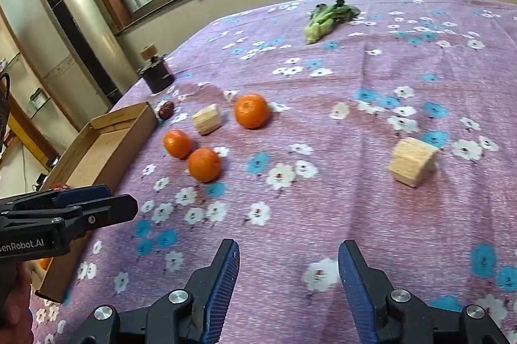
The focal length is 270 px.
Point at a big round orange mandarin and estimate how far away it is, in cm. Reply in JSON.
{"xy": [204, 164], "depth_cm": 22.9}
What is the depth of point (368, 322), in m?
0.071
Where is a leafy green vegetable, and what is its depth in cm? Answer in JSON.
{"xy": [324, 19], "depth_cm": 38.7}
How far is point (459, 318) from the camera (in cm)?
6.4
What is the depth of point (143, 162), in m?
0.307
